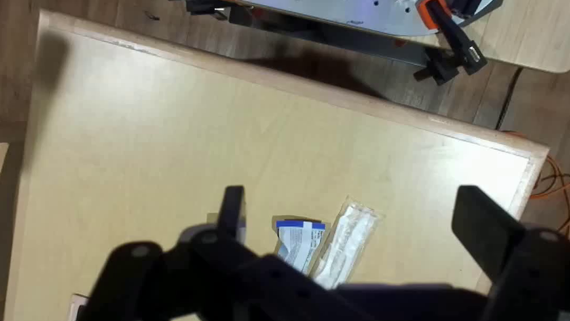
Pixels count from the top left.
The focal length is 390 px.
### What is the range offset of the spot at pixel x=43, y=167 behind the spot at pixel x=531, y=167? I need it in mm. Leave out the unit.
92

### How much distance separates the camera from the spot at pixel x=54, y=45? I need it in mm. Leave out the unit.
583

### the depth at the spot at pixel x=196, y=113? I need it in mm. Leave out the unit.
572

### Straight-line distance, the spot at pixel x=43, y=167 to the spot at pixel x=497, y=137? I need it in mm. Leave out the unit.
684

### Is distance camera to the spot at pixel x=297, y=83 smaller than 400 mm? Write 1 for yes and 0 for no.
0

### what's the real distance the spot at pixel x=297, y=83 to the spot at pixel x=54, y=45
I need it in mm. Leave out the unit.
373

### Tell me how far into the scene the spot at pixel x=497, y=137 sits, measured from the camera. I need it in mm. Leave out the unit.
529

